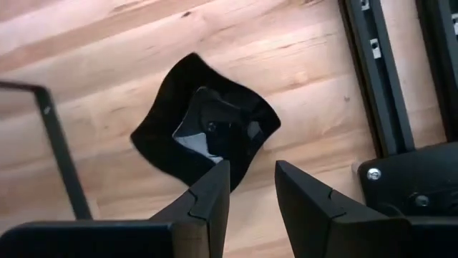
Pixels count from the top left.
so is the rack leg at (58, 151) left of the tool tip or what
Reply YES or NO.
YES
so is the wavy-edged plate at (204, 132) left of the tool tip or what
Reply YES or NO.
YES
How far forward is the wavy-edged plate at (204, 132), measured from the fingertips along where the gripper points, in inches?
3.8 inches
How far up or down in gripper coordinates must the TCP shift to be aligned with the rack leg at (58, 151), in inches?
down by 1.7 inches
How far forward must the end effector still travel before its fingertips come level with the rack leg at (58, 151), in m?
0.105 metres
